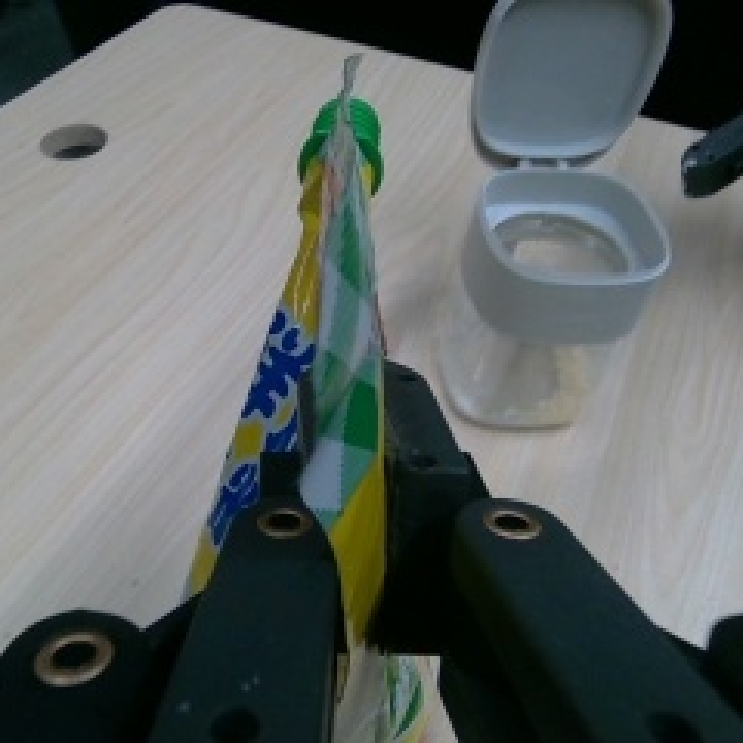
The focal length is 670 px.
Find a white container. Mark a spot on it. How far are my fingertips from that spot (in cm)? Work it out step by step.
Where the fingertips would meet: at (354, 416), depth ~ 11.4 cm
White container: at (568, 246), depth ~ 31.4 cm
Forward = object depth - fingertip depth = 31.4 - 11.4 = 20.0 cm
Right of the fingertips ~ 11.7 cm
Down from the fingertips ~ -6.6 cm
Straight-line distance = sqrt(forward**2 + right**2 + down**2) = sqrt(20.0**2 + 11.7**2 + (-6.6)**2) = 24.1 cm
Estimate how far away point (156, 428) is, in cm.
33.5
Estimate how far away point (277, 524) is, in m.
0.07
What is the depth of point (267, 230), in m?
0.43
